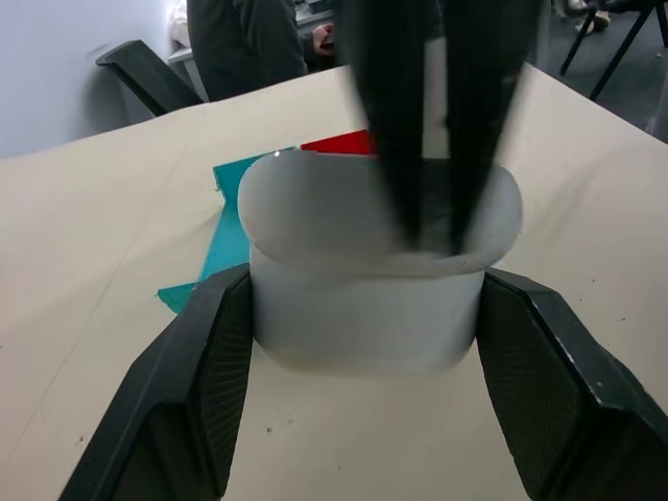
Q1. Where in the image do you see a white case, and how far from the camera (in centimetres)?
A1. [377, 271], 8 centimetres

